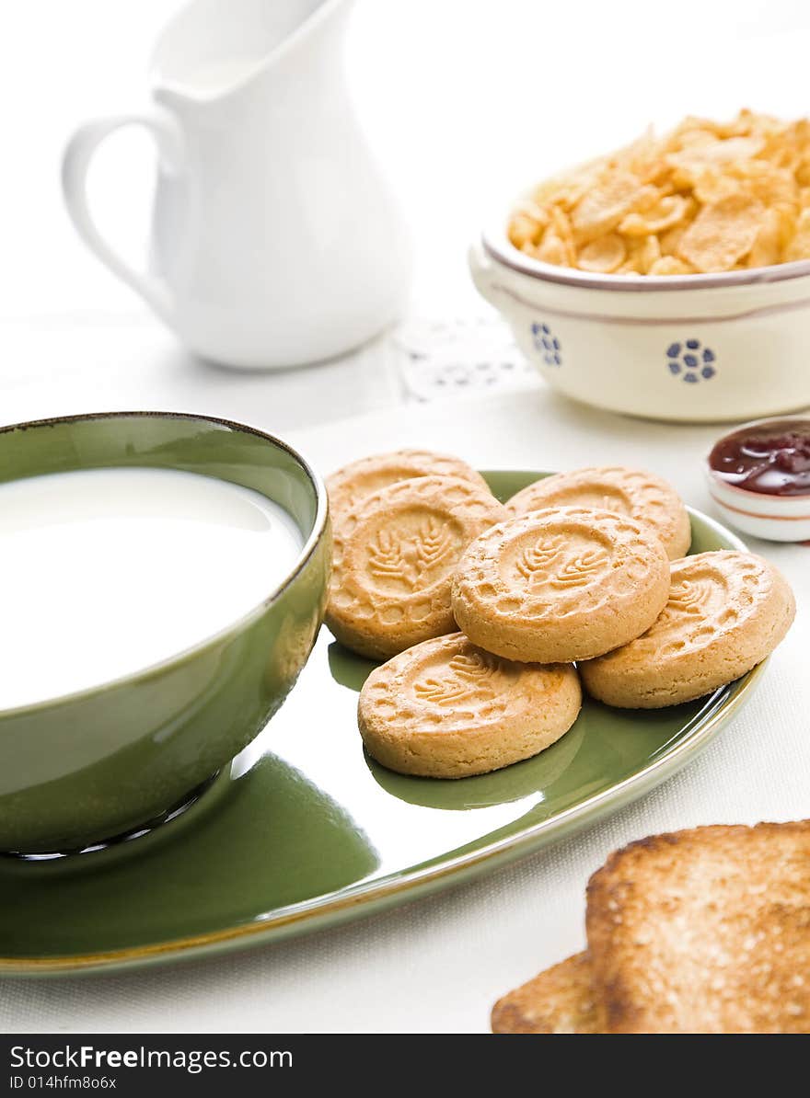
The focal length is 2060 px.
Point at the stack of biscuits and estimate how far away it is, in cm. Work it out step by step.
Location: (527, 605)
Endpoints: (329, 605), (792, 605)
Size in pixels = 792 − 329 = 463 px
Physical size ≈ 13.6 cm
Depth = focal length × physical size / size in pixels = 2060 × 13.6 / 463 = 60.5 cm
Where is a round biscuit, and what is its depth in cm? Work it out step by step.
Location: (463, 709)
Endpoints: (357, 716), (579, 703)
Size in pixels = √((579 − 357)² + (716 − 703)²) = 222 px
Physical size ≈ 6.3 cm
Depth = focal length × physical size / size in pixels = 2060 × 6.3 / 222 = 58.5 cm
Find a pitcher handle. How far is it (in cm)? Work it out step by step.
Location: (79, 191)
Endpoints: (112, 117), (163, 318)
Size in pixels = √((163 − 112)² + (318 − 117)²) = 207 px
Physical size ≈ 9.2 cm
Depth = focal length × physical size / size in pixels = 2060 × 9.2 / 207 = 91.6 cm
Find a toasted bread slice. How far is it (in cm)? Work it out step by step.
Location: (552, 1002)
Endpoints: (492, 1020), (591, 990)
Size in pixels = √((591 − 492)² + (1020 − 990)²) = 103 px
Physical size ≈ 2.6 cm
Depth = focal length × physical size / size in pixels = 2060 × 2.6 / 103 = 52.0 cm
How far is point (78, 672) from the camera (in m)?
0.539
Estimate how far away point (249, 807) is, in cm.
57.8
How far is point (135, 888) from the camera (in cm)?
55.4
